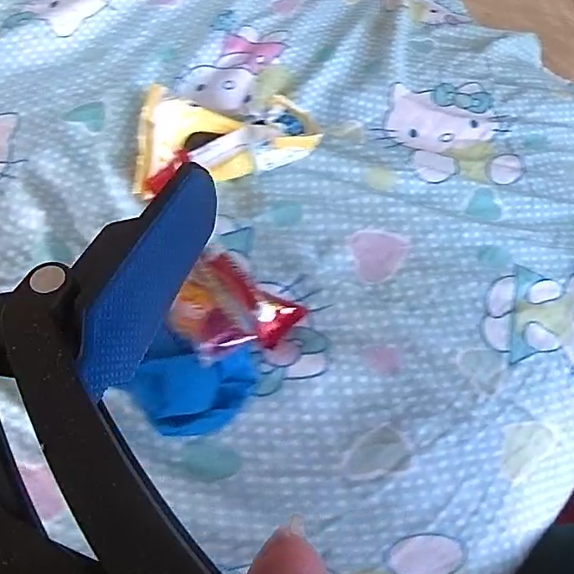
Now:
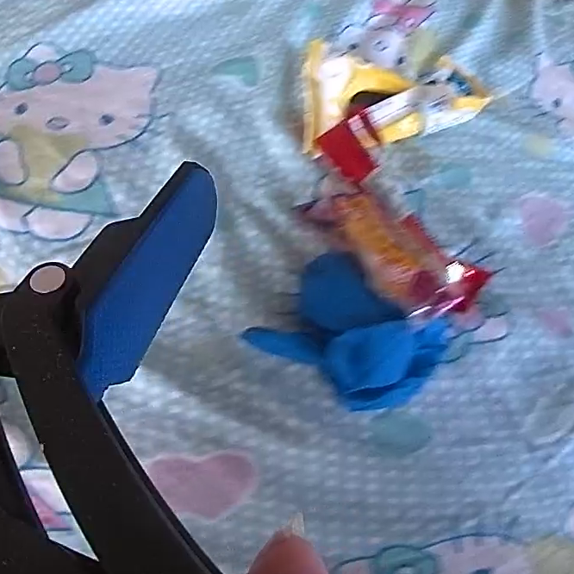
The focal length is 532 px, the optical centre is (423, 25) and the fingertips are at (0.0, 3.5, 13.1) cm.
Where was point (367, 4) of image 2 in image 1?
[218, 44]
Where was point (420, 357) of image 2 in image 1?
[226, 389]
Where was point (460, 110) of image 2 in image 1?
[288, 149]
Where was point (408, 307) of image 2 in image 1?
[197, 342]
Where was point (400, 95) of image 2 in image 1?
[229, 135]
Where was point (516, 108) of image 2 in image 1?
[368, 140]
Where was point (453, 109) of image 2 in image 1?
[279, 148]
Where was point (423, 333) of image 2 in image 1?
[221, 368]
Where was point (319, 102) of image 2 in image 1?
[151, 145]
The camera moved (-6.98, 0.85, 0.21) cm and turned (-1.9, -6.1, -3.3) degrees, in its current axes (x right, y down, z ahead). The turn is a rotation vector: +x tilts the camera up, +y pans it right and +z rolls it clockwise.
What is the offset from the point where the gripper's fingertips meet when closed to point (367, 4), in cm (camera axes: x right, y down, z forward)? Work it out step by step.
In image 1: (218, 44)
Lens distortion: too large to triangulate
Estimated depth ≈ 37.8 cm
Right of the camera = (x − centre x) × depth / focal length = (367 − 423) × 37.8 / 532 = -4.0 cm
Down from the camera = (y − centre y) × depth / focal length = (4 − 25) × 37.8 / 532 = -1.5 cm
Offset = (right, down, depth) − fingertips = (-4.0, -1.5, 37.8) − (0.0, 3.5, 13.1) = (-4.0, -5.0, 24.7) cm
Between the fingers? no
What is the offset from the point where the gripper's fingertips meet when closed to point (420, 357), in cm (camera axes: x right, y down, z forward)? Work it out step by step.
In image 1: (226, 389)
Lens distortion: too large to triangulate
Estimated depth ≈ 18.2 cm
Right of the camera ≈ -0.1 cm
Down from the camera ≈ 13.2 cm
Offset = (right, down, depth) − fingertips = (-0.1, 13.2, 18.2) − (0.0, 3.5, 13.1) = (-0.1, 9.7, 5.1) cm
Between the fingers? no
